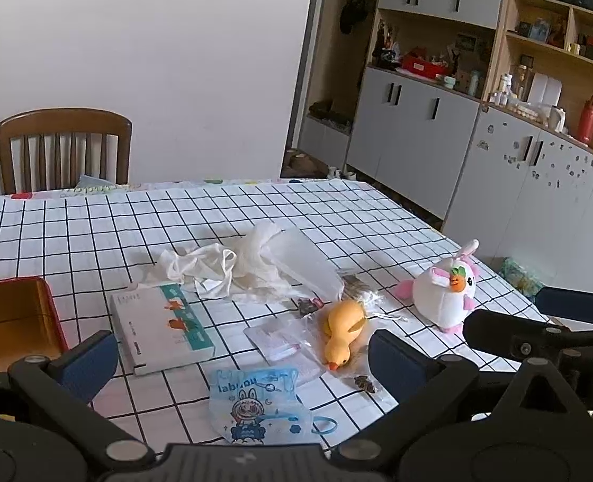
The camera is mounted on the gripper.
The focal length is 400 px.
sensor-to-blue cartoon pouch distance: 35.3 cm
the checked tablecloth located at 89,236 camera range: 53.8 cm
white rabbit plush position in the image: 449,292
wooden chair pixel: 65,149
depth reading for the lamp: No lamp in view
